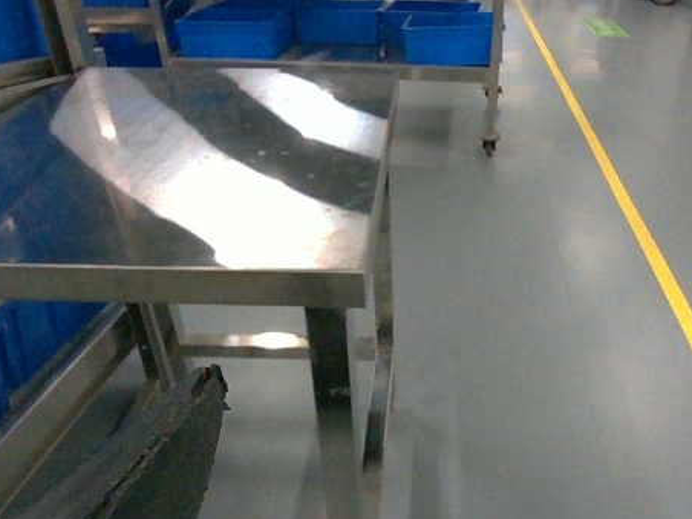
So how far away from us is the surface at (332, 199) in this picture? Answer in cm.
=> The depth is 62.8 cm.
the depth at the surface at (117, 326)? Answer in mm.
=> Approximately 1365 mm.
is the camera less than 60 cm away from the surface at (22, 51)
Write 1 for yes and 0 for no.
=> 0
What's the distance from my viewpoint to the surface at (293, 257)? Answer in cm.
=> About 53.5 cm from the camera.
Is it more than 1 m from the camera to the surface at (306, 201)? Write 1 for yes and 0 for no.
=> 0
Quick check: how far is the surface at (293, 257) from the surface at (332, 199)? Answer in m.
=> roughly 0.115 m
